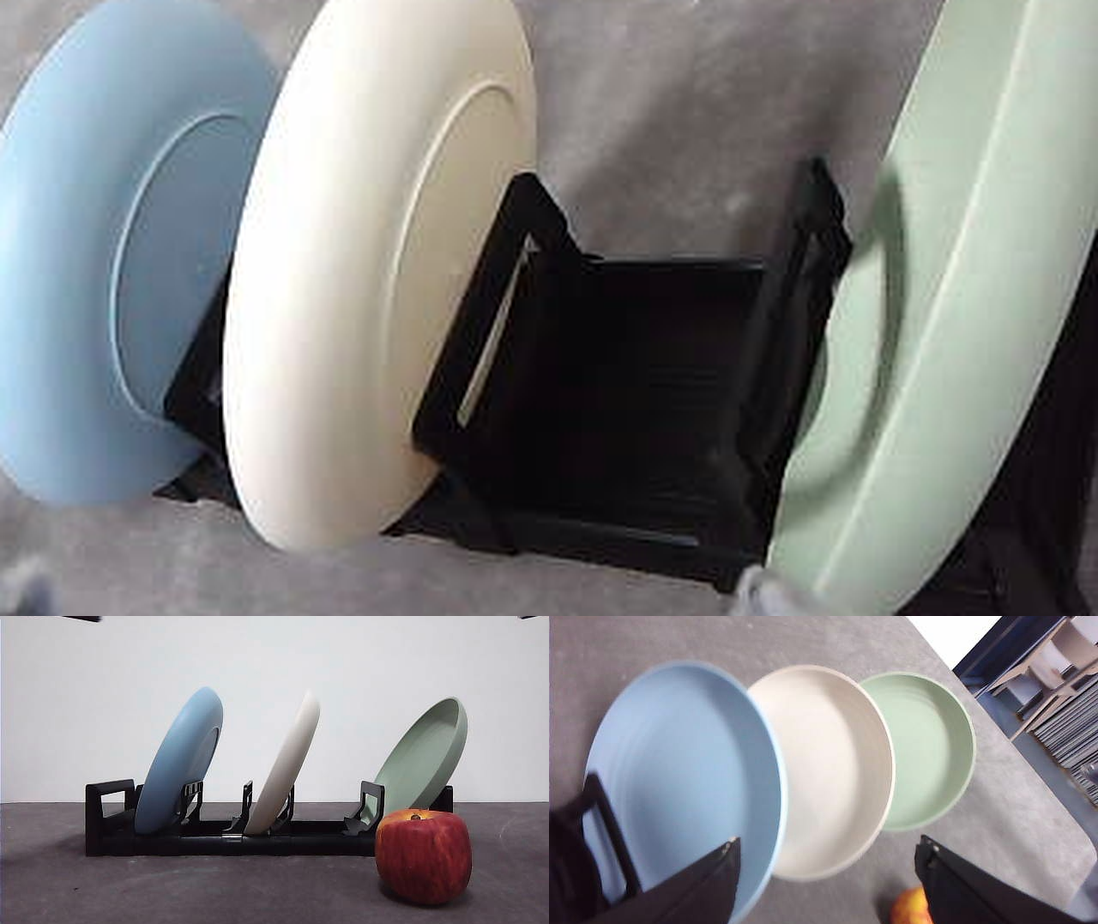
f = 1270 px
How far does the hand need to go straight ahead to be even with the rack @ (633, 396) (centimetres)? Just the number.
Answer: 29.3
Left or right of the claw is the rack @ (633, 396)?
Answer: right
